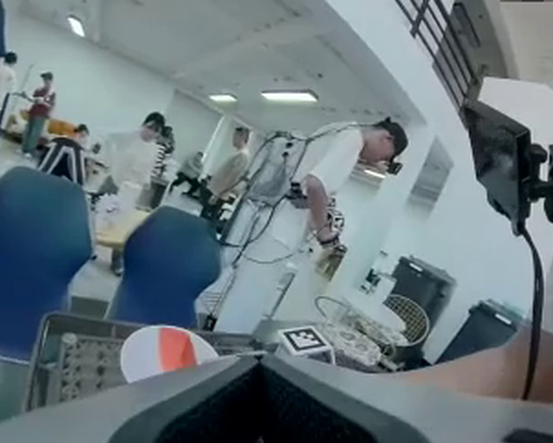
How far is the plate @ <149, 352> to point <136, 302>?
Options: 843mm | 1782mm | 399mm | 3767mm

843mm

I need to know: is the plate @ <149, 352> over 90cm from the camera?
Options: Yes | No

No

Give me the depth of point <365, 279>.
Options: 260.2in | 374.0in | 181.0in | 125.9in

125.9in

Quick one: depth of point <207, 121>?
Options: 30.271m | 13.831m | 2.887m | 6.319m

6.319m

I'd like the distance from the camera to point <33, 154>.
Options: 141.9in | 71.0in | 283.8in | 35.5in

141.9in

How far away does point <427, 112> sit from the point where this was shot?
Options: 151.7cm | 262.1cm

262.1cm

